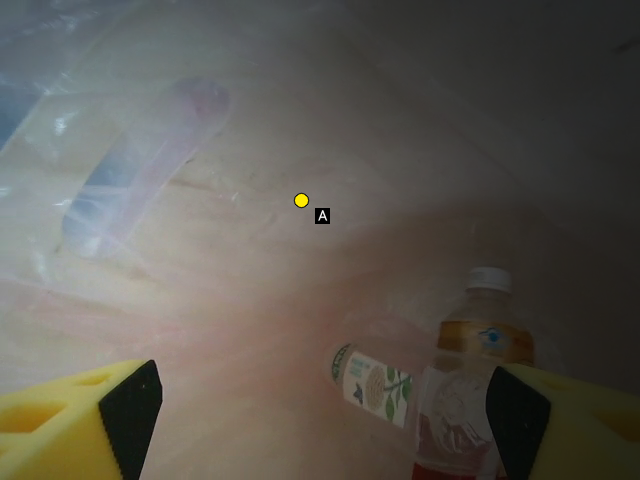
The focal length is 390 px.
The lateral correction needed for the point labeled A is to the left.
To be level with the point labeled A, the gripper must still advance 5.1 inches.
